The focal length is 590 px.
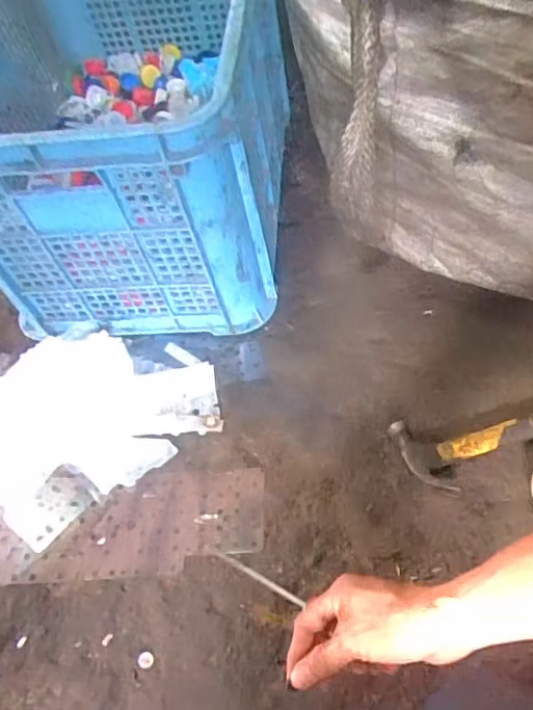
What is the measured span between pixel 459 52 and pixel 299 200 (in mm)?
397

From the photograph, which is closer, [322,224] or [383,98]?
[383,98]

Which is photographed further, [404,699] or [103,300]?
[103,300]

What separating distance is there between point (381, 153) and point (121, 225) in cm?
29.5

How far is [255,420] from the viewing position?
69.9cm

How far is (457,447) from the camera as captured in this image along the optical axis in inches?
24.38

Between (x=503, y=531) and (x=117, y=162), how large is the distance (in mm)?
514

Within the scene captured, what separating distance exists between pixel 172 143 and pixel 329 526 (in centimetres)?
40.5

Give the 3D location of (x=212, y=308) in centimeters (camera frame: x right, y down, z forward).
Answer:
(-6.3, -5.4, 73.4)

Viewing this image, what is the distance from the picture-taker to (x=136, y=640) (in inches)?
22.67

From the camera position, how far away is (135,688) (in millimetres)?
547

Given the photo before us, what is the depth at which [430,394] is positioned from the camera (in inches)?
26.98

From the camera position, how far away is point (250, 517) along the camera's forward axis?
635mm

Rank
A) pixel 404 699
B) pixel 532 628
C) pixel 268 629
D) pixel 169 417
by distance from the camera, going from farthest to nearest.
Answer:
pixel 169 417 → pixel 268 629 → pixel 404 699 → pixel 532 628

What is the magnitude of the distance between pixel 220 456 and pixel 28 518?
0.703 feet

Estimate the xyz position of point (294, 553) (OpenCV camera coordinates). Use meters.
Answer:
(0.031, 0.210, 0.607)

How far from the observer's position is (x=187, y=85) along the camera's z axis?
0.886 metres

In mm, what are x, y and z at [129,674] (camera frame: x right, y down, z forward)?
(-129, 305, 557)

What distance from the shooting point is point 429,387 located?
69.0 cm

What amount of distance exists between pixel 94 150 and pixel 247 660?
0.488 metres

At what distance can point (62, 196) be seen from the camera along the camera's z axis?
598 millimetres

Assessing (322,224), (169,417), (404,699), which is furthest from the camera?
(322,224)
